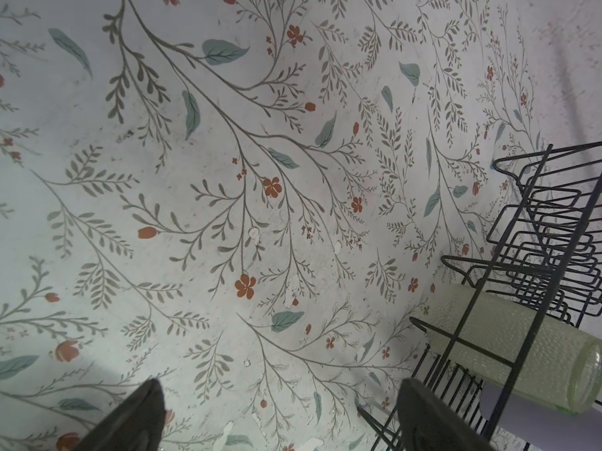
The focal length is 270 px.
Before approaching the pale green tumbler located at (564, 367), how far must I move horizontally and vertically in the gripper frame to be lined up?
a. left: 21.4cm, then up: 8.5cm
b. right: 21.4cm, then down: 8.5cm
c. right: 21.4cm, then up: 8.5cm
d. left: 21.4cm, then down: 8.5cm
b
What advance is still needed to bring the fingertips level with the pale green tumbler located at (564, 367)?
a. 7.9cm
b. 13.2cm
a
